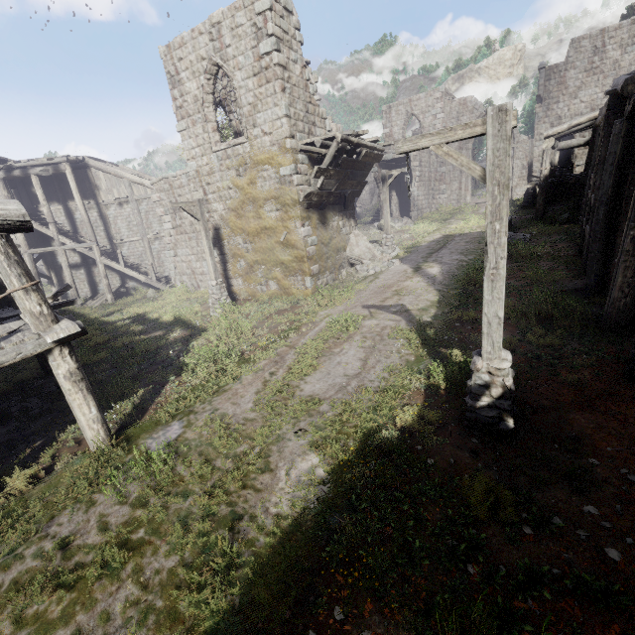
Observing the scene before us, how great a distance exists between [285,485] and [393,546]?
1718 millimetres

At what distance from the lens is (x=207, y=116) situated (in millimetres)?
13859

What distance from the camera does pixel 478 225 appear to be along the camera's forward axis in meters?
21.9

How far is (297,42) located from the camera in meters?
12.7

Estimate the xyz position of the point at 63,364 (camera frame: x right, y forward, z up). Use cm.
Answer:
(-483, 602, -89)

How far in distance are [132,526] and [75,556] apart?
2.34 feet

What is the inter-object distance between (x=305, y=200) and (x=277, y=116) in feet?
10.7

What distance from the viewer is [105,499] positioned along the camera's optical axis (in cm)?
509

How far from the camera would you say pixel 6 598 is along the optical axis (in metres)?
3.86

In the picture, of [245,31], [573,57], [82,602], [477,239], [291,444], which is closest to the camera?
[82,602]

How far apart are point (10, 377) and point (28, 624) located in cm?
1152

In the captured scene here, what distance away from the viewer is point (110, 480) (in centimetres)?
535

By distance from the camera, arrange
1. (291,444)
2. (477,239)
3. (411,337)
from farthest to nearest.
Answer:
1. (477,239)
2. (411,337)
3. (291,444)

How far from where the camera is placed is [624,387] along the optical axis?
576cm

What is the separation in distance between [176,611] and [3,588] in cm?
246

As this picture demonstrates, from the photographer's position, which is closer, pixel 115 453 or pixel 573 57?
pixel 115 453

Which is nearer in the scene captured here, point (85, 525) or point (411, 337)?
point (85, 525)

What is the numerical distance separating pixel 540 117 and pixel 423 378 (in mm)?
31020

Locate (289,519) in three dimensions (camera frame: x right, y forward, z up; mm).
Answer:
(-378, 4242, -2698)

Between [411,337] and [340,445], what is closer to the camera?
[340,445]

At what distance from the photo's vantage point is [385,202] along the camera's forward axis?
18406mm

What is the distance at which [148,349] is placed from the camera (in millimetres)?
12156

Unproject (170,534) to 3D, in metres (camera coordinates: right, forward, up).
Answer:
(-2.01, 4.34, -2.96)
